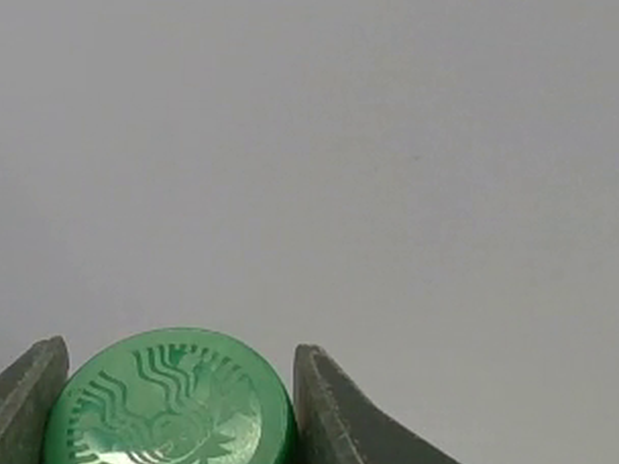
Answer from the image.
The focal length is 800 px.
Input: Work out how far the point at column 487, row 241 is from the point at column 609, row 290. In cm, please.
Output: The direct distance between the point at column 487, row 241 and the point at column 609, row 290 works out to 11.4 cm.
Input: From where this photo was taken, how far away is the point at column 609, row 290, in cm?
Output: The range from the camera to the point at column 609, row 290 is 68.5 cm.
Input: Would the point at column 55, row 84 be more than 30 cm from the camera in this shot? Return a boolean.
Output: True
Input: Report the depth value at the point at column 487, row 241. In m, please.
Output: In this image, the depth of the point at column 487, row 241 is roughly 0.663 m.
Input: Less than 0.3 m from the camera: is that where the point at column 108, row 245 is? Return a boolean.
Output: False
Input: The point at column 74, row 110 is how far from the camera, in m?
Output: From the viewpoint of this photo, the point at column 74, row 110 is 0.604 m away.
